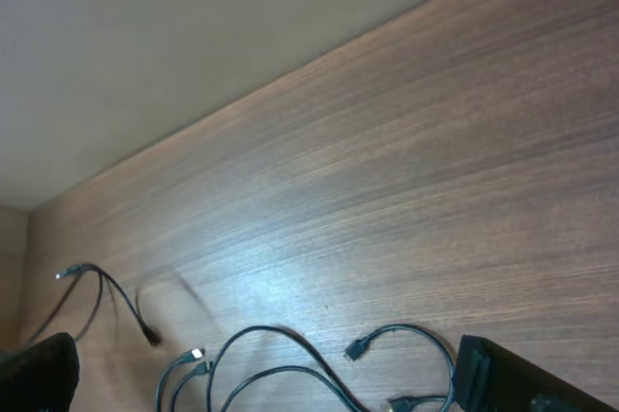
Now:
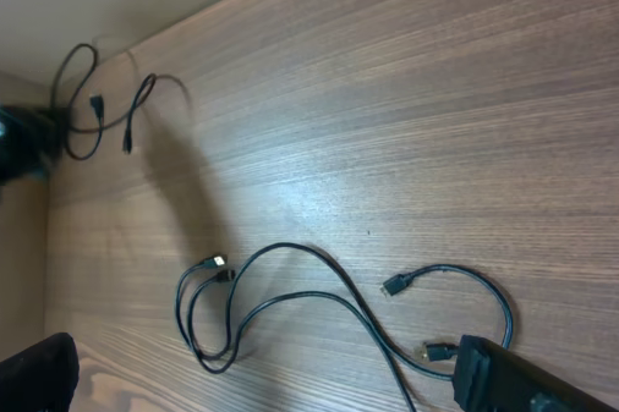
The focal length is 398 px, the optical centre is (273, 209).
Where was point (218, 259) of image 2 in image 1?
[196, 352]
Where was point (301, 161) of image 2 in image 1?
[263, 253]
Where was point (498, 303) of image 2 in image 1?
[440, 352]
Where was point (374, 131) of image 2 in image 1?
[320, 221]
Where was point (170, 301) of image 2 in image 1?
[151, 403]
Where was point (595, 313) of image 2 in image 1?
[512, 347]
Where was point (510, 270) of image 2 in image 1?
[444, 321]
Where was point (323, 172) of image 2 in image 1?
[282, 260]
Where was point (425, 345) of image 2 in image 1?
[388, 401]
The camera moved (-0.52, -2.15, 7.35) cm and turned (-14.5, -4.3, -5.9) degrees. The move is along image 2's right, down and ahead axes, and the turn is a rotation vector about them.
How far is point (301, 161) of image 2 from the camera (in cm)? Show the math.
In image 1: (263, 253)
Lens distortion: small
With the camera's turn undone = (263, 253) rotated by (14.5, 4.3, 5.9) degrees = (294, 152)
Shift in y = 152 - 161 = -9 px, too small to triangulate
Depth by eye ≈ 48.0 cm
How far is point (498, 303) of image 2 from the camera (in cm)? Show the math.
In image 1: (440, 352)
Lens distortion: small
With the camera's turn undone = (440, 352) rotated by (14.5, 4.3, 5.9) degrees = (454, 266)
Shift in x = 454 - 498 = -44 px
Pixels from centre = 454 - 273 = 181 px
Depth = (focal length · move right - pixels from centre · move ahead) / shift = (398 · (-0.52) - 181 · 7.35) / (-44) = (-206.96 - 1330.35) / (-44) = -1537.31 / (-44) = 34.9 cm
